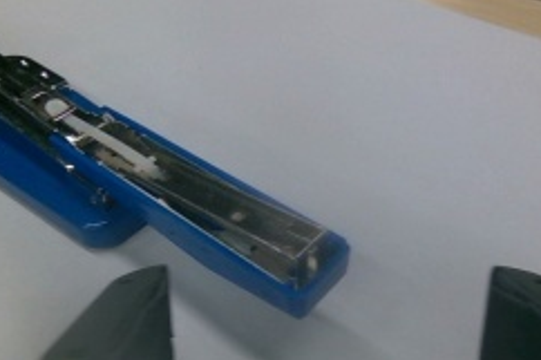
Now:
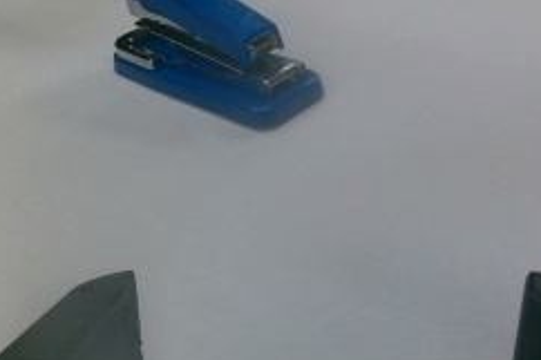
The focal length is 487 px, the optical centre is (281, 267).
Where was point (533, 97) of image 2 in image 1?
[450, 216]
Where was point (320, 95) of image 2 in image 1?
hidden
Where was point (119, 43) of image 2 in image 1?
out of view
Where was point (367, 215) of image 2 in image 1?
out of view
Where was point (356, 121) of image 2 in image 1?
hidden
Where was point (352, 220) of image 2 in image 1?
out of view
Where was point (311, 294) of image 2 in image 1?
out of view
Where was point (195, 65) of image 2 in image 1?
[21, 146]
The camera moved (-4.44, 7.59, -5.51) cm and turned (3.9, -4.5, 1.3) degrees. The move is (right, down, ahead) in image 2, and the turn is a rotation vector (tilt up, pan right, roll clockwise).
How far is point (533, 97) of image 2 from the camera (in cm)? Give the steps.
Match in image 1: (450, 216)
Lens distortion: small
Without the rotation = (450, 216) rotated by (-3.9, 4.5, -1.3) degrees = (492, 244)
Parallax in y = 244 − 97 = 147 px
Pixels from centre = 244 − 267 = -23 px
Depth = (focal length × move down − pixels from centre × move ahead) ÷ parallax = (487 × 7.59 − (-23) × (-5.51)) ÷ 147 = (3696.33 − 126.73) ÷ 147 = 3569.6 ÷ 147 = 24.3 cm
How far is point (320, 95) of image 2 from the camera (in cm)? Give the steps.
Match in image 1: hidden, so can't triangulate
Depth by eye ≈ 25.2 cm
